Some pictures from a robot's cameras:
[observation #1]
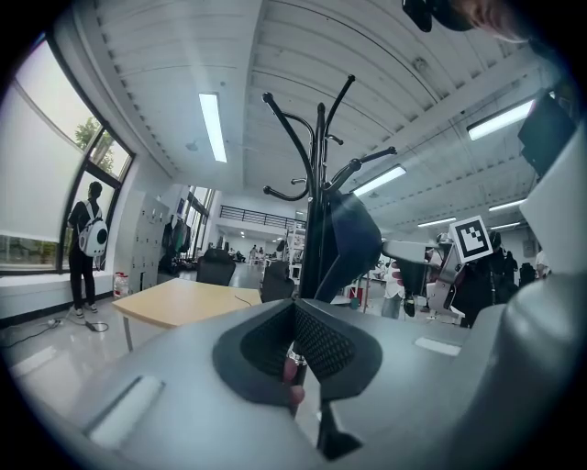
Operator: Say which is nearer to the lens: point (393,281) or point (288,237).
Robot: point (393,281)
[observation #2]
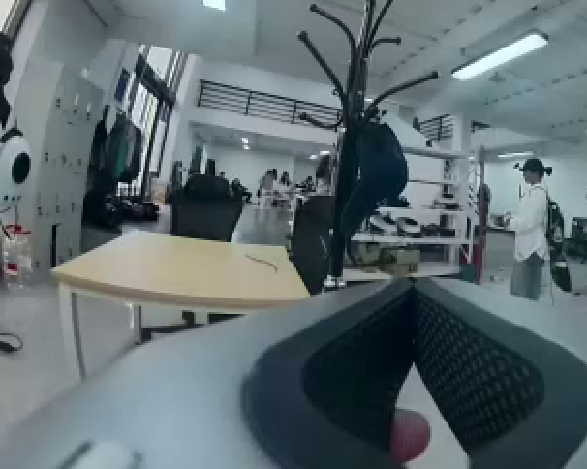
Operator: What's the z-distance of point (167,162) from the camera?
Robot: roughly 616 cm
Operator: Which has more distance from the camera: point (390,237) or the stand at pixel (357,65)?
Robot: point (390,237)
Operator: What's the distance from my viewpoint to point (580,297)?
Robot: roughly 247 cm
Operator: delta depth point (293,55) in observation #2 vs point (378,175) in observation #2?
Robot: roughly 277 cm
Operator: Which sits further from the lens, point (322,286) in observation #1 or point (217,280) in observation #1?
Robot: point (217,280) in observation #1
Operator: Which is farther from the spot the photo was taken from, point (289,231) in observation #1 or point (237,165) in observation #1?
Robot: point (289,231) in observation #1
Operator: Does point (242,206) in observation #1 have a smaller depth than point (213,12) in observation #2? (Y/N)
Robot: N
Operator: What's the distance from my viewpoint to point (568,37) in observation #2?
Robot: roughly 142 cm
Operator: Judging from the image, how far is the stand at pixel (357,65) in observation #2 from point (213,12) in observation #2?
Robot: roughly 283 cm
